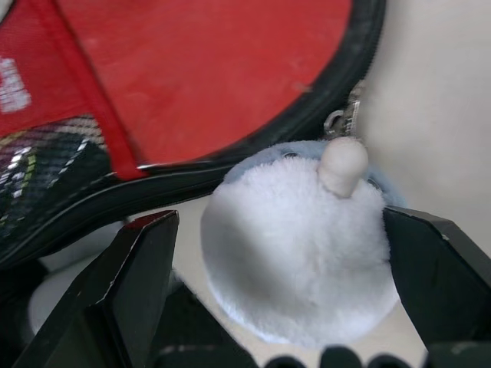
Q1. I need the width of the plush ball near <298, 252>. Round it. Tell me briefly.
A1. The plush ball near <298, 252> measures 6 cm across.

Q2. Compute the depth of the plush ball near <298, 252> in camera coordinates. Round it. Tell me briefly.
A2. In camera coordinates, the plush ball near <298, 252> has a depth of 9 cm.

